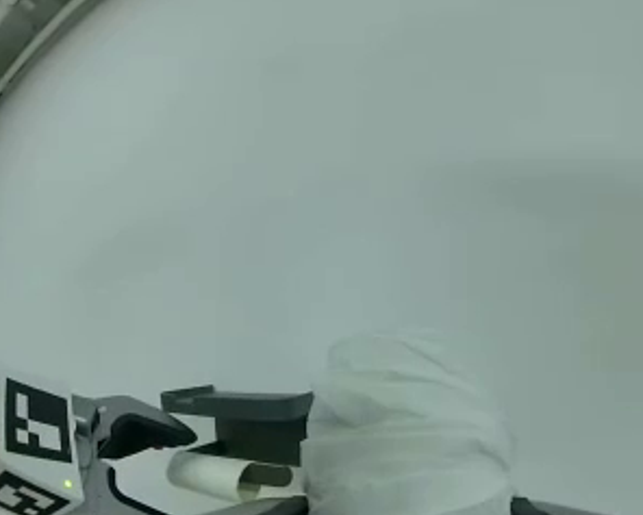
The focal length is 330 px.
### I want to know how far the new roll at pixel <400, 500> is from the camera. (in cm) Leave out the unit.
7.5

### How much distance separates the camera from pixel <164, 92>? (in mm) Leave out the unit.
650

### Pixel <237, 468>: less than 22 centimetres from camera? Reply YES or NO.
NO.

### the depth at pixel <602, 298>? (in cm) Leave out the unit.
24.7

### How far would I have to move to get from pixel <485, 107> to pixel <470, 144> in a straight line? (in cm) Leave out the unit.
5.7

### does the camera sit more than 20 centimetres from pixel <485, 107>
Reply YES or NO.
YES.

